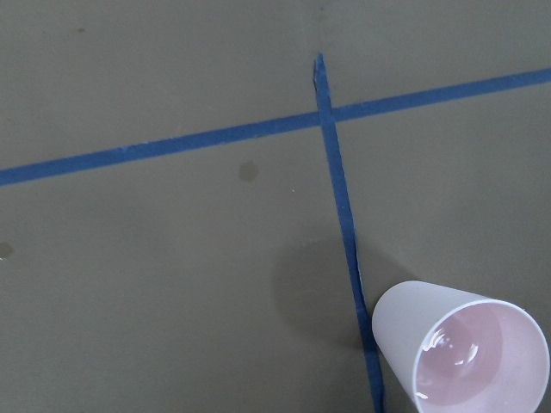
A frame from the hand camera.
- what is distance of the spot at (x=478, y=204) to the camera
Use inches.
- 11.4 in
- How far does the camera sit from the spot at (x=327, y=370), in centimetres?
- 28.0 cm
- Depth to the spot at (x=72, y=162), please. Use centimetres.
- 24.9 cm
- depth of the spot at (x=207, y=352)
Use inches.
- 10.5 in
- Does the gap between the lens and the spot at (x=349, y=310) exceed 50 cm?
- no
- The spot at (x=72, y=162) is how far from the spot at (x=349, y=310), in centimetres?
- 20.6 cm
